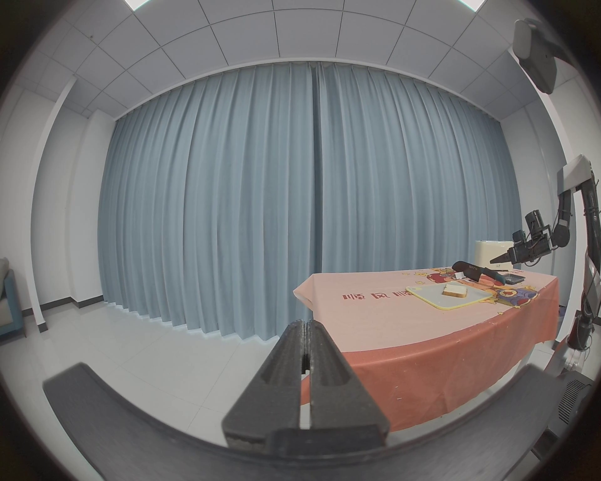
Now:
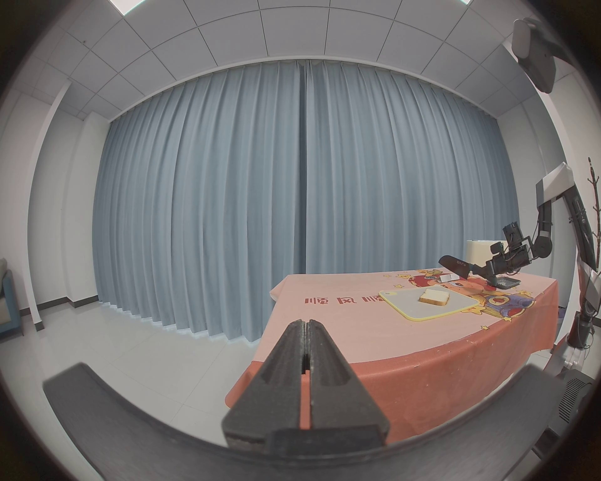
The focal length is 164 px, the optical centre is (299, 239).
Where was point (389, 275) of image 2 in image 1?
[407, 273]
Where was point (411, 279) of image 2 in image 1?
[429, 276]
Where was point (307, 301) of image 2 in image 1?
[345, 297]
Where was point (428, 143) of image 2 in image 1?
[436, 146]
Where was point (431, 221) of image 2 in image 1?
[439, 222]
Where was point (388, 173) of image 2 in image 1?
[399, 176]
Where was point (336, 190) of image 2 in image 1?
[350, 191]
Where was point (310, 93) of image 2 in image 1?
[323, 95]
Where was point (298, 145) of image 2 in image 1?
[312, 146]
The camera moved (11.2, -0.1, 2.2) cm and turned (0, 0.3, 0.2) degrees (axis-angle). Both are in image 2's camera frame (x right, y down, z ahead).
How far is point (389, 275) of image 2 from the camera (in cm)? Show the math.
Same point in image 1: (407, 273)
Lens distortion: too large to triangulate
Depth by eye ≈ 67.2 cm
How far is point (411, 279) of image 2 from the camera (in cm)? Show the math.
Same point in image 1: (429, 276)
Lens distortion: too large to triangulate
Depth by eye ≈ 58.8 cm
